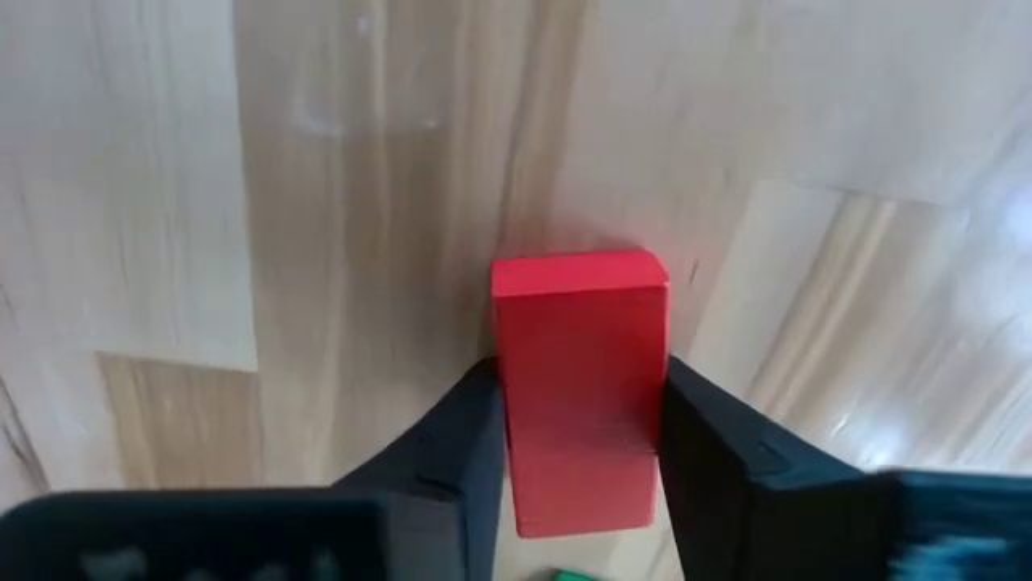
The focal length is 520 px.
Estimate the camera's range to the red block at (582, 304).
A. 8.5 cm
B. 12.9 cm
A
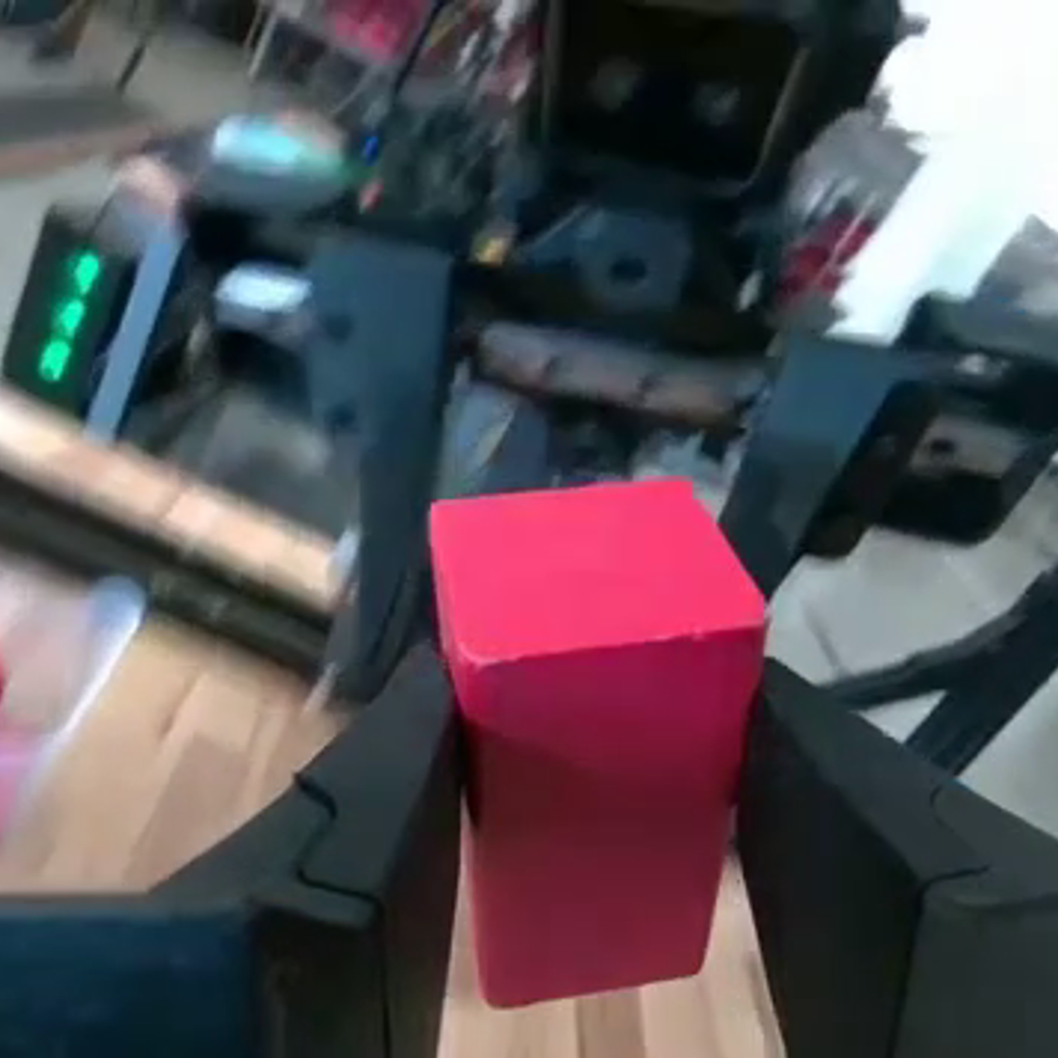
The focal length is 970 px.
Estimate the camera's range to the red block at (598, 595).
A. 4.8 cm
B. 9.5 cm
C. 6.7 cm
B
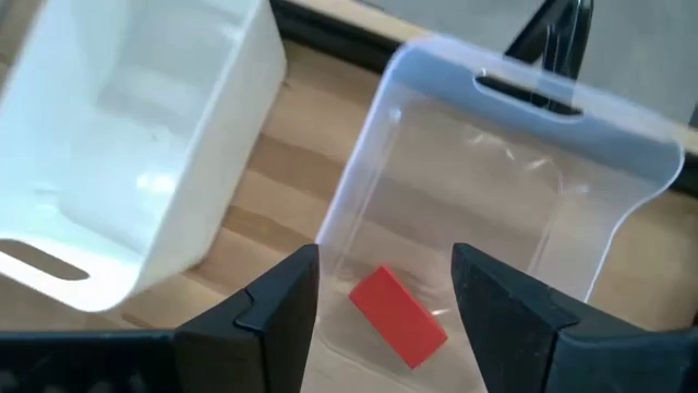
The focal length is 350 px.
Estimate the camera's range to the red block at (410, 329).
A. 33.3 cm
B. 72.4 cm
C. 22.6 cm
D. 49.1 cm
C
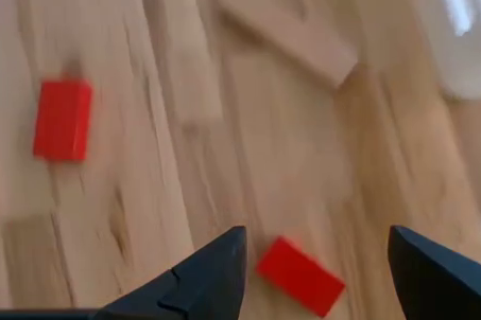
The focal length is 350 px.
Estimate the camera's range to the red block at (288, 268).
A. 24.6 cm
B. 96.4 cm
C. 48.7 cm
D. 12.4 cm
A
